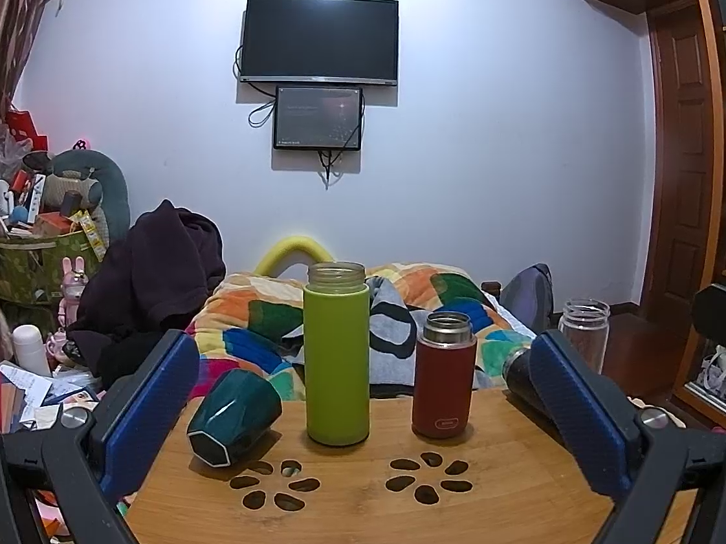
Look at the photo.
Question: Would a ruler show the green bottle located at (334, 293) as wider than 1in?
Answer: Yes

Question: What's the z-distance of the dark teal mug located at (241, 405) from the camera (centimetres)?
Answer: 31.9cm from the camera.

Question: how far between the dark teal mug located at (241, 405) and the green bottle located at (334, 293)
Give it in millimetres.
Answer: They're about 135mm apart.

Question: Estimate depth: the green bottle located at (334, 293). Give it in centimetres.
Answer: 33.9cm or so.

